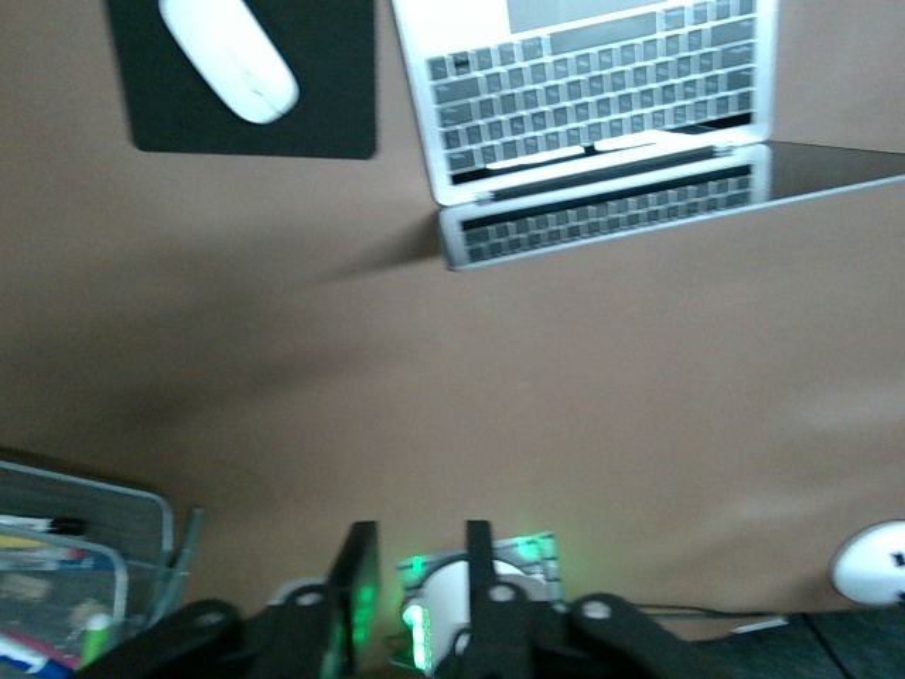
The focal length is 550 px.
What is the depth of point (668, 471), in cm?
63.9
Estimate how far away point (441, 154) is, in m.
0.471
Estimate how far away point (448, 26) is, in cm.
43.0
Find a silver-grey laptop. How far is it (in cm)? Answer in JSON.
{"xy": [567, 102], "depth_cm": 46.0}
